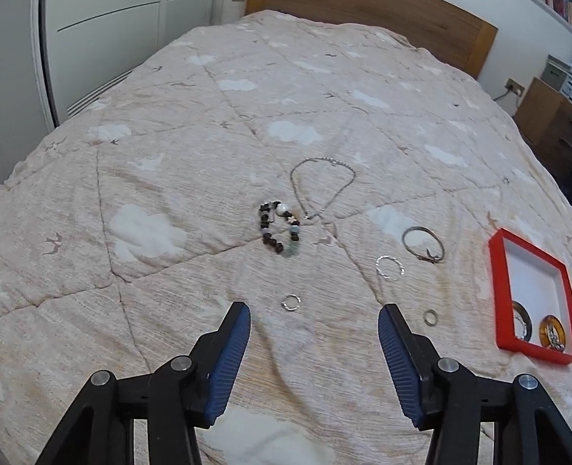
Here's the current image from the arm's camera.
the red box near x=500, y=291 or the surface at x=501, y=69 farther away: The surface at x=501, y=69.
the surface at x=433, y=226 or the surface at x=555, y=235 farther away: The surface at x=555, y=235.
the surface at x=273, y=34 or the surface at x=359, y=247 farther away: The surface at x=273, y=34.
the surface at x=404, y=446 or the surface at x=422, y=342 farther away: The surface at x=404, y=446.
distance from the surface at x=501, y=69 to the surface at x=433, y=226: 1.856 m.
